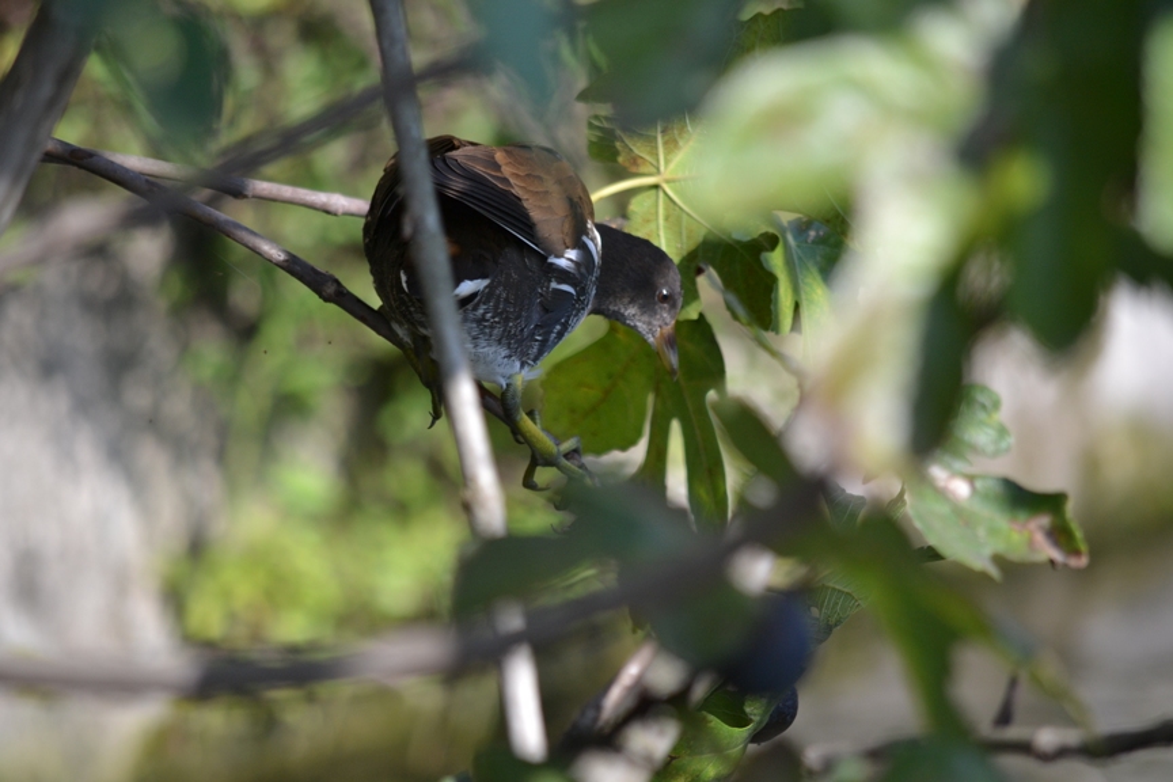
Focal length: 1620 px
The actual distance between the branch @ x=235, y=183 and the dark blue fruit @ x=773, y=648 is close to 17 inches.
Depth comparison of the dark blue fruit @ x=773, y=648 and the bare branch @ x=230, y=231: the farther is the bare branch.
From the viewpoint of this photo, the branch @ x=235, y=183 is 37 inches away.
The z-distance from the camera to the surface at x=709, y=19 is 23 inches.
